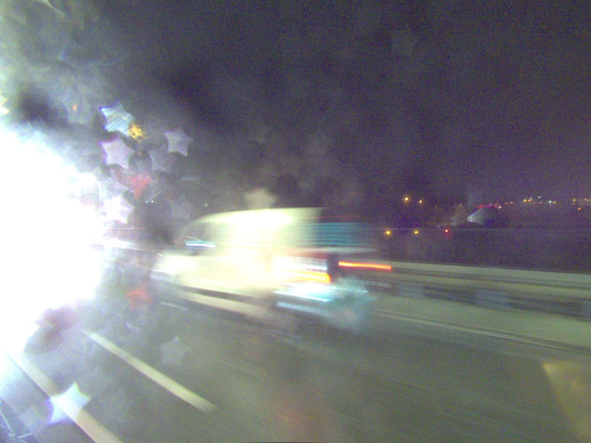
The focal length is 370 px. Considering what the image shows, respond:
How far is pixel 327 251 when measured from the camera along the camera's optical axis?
13.5 ft

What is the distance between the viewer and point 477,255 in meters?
8.47

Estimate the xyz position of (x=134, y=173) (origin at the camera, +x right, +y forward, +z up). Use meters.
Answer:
(-27.07, 61.16, 7.82)

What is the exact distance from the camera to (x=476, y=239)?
841 cm

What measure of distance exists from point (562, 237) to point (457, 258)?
2.84 metres

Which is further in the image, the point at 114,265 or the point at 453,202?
the point at 453,202

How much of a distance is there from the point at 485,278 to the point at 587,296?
1.17 m

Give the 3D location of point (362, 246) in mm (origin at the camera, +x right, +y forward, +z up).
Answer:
(736, 4071, -265)

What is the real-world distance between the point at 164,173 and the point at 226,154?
46.5 feet

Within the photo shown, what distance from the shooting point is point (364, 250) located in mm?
4051

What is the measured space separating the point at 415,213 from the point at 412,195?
1.35 meters

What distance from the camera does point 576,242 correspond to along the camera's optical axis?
23.6ft

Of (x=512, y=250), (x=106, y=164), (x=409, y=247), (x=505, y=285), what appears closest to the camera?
(x=409, y=247)

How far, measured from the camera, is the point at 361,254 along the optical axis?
3.99 meters

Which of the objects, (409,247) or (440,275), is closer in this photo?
(409,247)

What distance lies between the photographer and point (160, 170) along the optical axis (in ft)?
247

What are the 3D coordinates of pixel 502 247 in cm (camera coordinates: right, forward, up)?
(449, 809, -54)

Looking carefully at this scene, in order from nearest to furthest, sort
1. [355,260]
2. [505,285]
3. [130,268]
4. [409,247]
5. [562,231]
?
[355,260], [409,247], [505,285], [562,231], [130,268]

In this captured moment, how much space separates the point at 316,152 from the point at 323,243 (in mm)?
1095

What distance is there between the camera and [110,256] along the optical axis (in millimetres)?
18101

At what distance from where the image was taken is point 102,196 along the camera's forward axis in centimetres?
5687

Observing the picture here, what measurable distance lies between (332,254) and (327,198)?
635mm

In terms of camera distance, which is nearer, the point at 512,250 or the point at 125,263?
the point at 512,250
